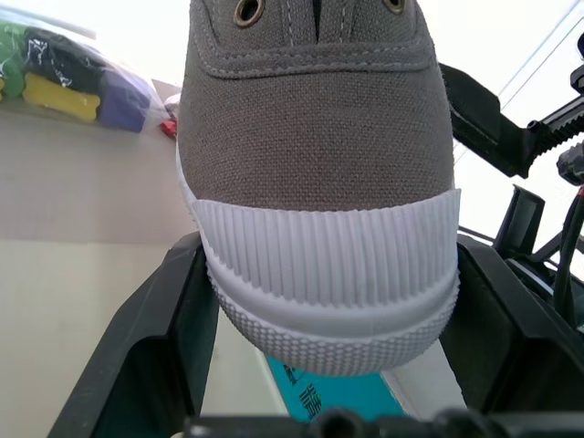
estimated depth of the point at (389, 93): 66 mm
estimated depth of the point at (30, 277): 241 mm
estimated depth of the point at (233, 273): 67 mm
